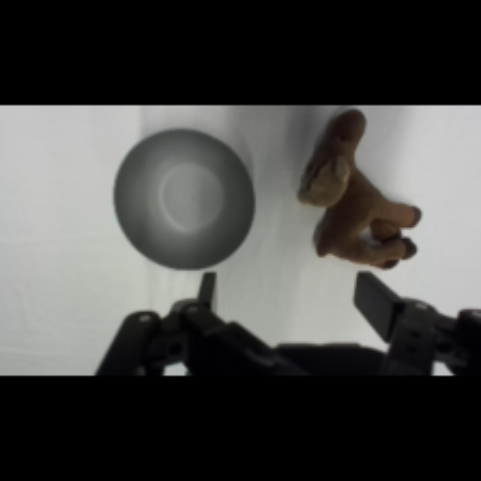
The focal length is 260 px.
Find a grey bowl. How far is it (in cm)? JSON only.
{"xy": [183, 198], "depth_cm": 37.6}
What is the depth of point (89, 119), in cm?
34.9
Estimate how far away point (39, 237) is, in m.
0.399
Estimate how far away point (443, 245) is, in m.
0.395
